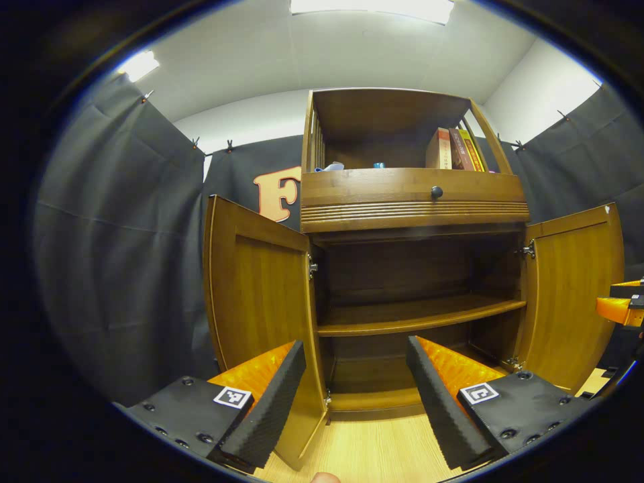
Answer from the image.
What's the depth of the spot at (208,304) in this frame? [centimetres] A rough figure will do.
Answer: 16 cm
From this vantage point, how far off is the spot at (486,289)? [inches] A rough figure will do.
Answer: 21 in
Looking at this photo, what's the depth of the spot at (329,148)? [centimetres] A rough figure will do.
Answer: 88 cm
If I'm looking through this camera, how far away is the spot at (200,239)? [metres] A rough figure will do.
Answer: 0.99 m
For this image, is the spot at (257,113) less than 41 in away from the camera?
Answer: No
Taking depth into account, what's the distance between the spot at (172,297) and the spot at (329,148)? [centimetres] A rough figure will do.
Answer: 101 cm
